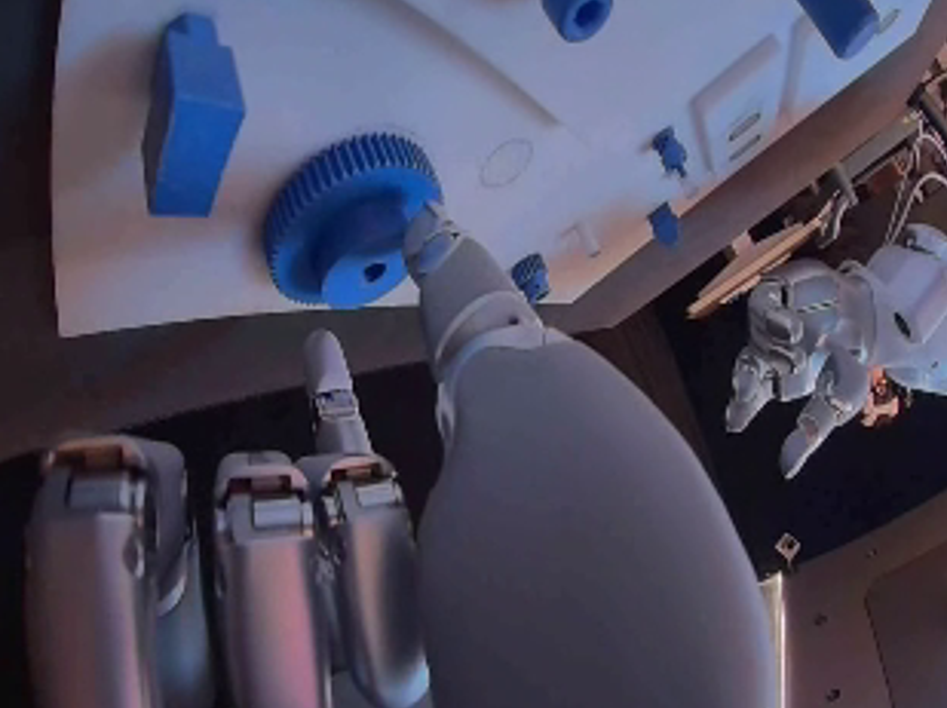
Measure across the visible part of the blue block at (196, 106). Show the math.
Real size ≈ 3.1 cm
Edge pixels: (180, 216), (210, 16)
Apparent size = √((210 - 180)² + (216 - 16)²) = 202 px
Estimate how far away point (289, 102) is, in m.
0.084
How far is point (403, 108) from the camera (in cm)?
10.3
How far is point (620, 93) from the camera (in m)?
0.118
